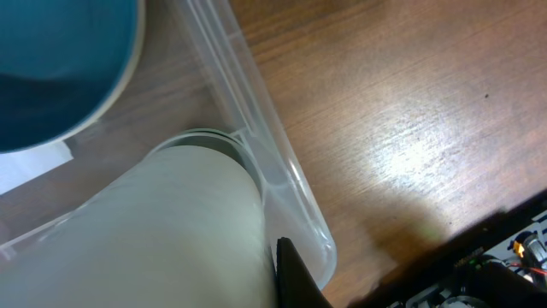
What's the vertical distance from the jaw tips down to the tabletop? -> 0.192 m.
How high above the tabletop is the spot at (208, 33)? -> 0.000 m.
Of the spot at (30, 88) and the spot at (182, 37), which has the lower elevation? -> The spot at (182, 37).
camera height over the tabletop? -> 0.276 m.
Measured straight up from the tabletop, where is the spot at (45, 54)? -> 0.020 m.
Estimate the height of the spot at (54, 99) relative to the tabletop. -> 0.028 m.
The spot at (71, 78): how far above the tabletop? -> 0.024 m.
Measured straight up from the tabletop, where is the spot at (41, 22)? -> 0.019 m.
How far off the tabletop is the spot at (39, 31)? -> 0.019 m.
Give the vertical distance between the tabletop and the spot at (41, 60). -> 0.020 m.
